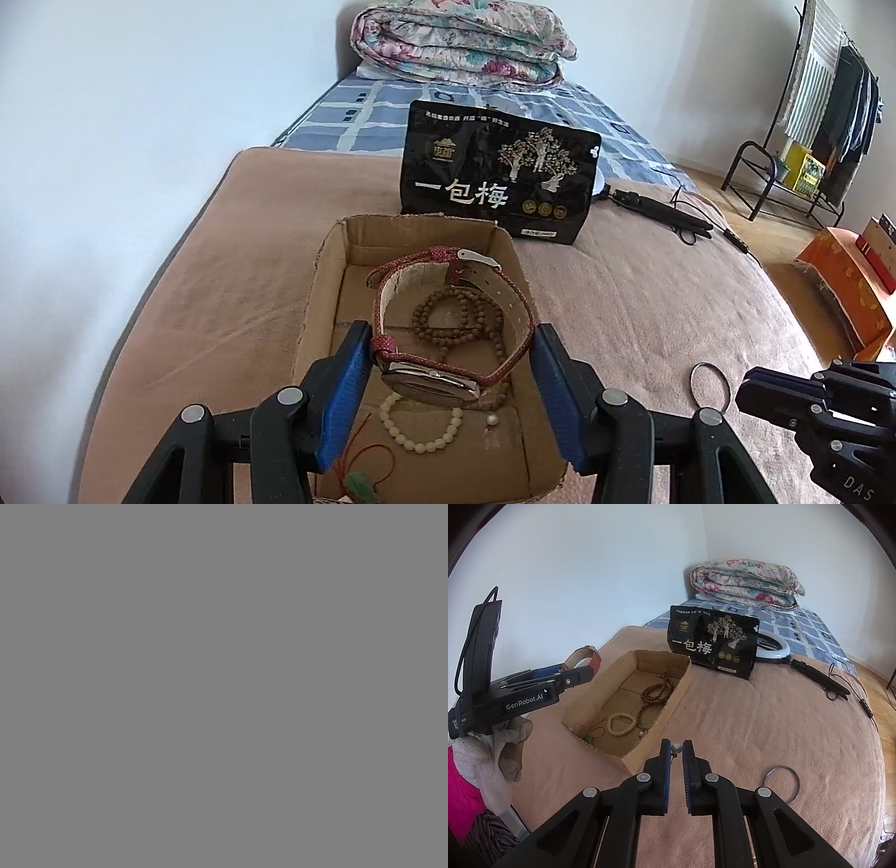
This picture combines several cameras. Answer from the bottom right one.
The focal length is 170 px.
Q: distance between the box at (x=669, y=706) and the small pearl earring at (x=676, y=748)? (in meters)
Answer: About 0.165 meters.
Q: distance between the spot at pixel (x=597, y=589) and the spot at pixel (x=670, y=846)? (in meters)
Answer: About 0.724 meters.
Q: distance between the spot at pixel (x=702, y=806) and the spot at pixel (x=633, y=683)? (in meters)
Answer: About 0.381 meters.
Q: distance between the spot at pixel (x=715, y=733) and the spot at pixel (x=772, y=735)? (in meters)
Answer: About 0.111 meters.
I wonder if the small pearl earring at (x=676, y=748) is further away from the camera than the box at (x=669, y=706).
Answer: No.
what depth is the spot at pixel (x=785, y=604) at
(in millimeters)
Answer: About 791 millimeters.
